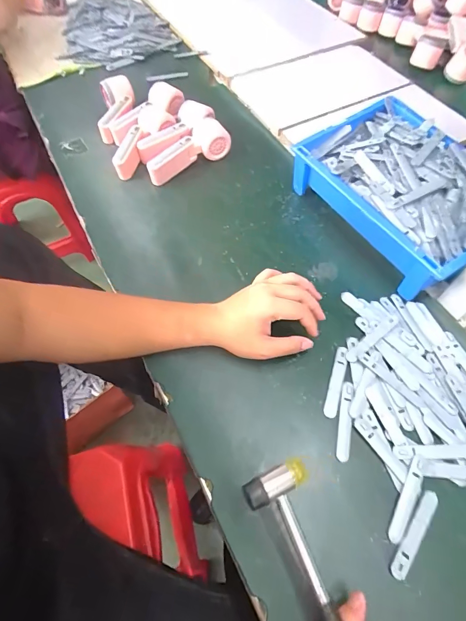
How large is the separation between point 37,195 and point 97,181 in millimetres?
622

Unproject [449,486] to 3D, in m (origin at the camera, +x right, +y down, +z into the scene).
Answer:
(0.240, 0.195, 0.387)

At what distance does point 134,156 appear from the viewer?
656mm

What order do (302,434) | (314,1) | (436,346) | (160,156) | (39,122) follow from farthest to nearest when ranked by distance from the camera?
(314,1)
(39,122)
(160,156)
(436,346)
(302,434)

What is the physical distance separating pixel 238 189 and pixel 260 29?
2.583 ft

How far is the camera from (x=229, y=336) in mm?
432

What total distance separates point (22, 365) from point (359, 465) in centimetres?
46.0

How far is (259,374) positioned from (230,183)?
1.243ft

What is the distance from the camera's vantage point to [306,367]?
1.521ft

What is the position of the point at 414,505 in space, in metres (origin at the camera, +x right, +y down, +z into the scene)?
(0.196, 0.211, 0.378)

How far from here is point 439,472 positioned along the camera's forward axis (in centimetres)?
39.3

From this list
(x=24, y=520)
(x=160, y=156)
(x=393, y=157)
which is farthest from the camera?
(x=160, y=156)

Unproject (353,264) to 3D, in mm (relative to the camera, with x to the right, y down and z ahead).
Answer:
(187, -71, 543)

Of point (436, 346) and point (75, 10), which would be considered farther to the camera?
point (75, 10)

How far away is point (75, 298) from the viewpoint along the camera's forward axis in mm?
420

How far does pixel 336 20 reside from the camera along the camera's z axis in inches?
39.78

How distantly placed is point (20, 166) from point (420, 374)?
3.935 feet

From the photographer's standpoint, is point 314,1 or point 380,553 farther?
point 314,1

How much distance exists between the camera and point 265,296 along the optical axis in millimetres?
424

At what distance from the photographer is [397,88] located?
2.490ft

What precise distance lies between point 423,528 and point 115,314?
41.6cm

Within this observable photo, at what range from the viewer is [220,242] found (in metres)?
0.566

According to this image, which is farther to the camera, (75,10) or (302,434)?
(75,10)
